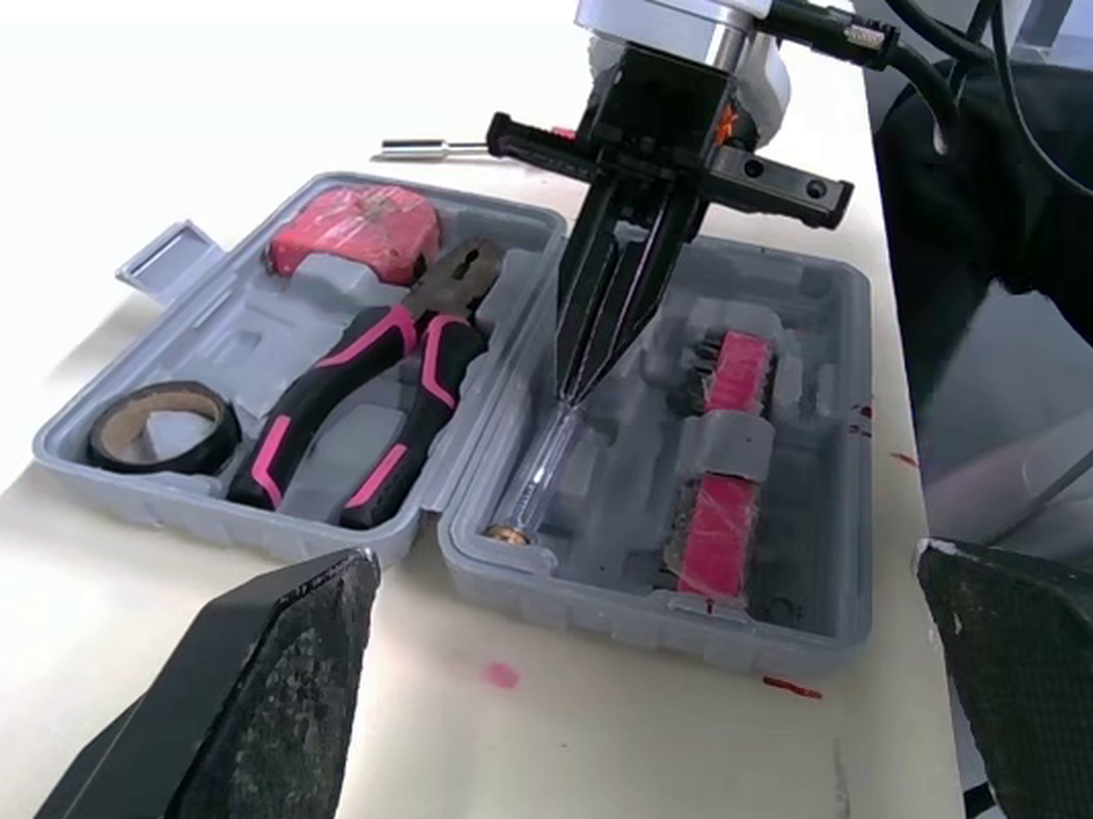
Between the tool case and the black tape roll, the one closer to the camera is the black tape roll.
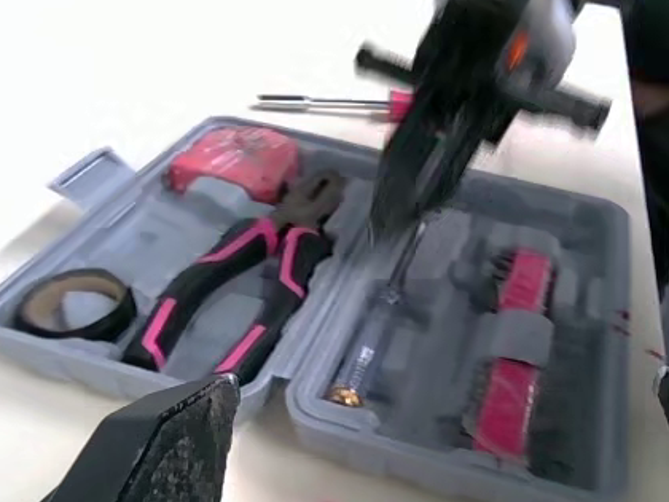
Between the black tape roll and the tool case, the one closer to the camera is the black tape roll.
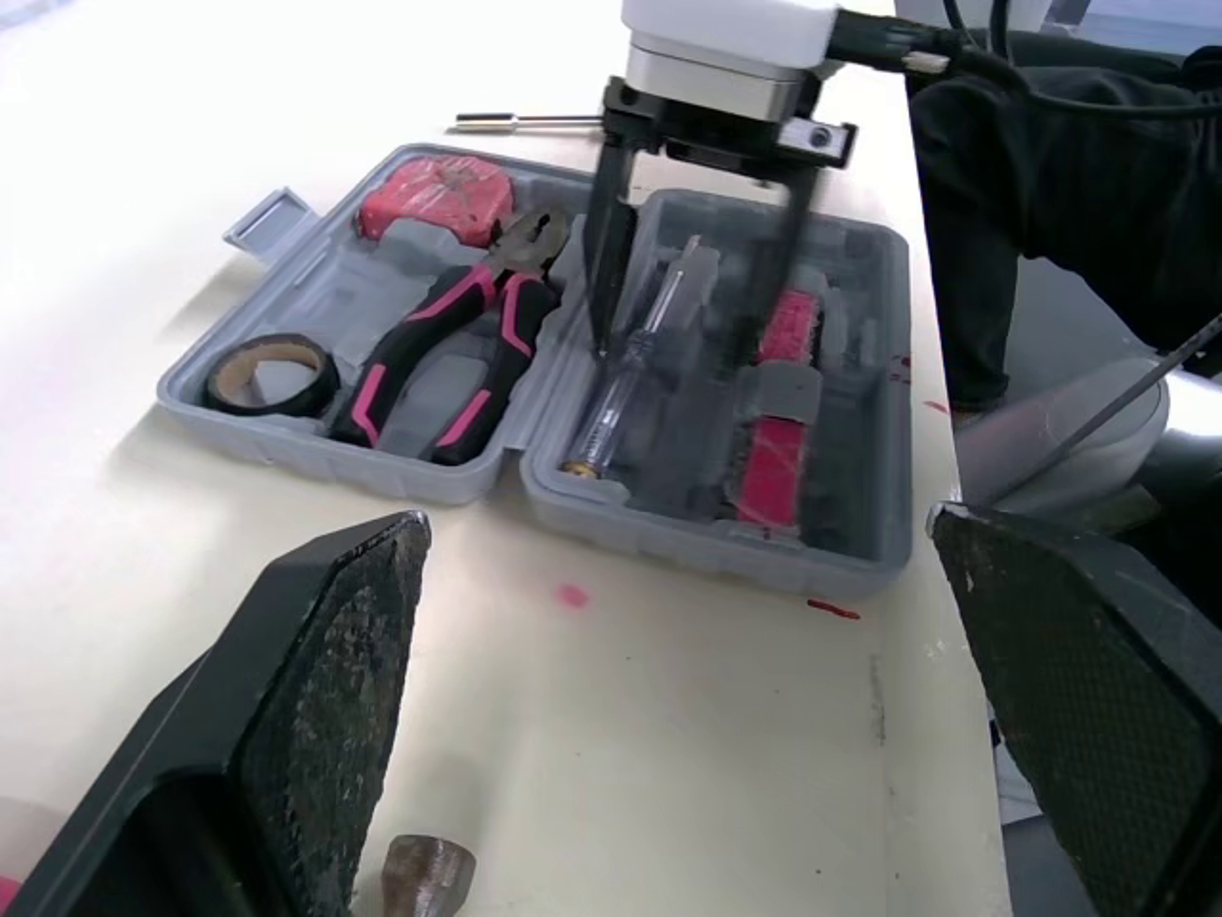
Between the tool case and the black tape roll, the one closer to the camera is the black tape roll.
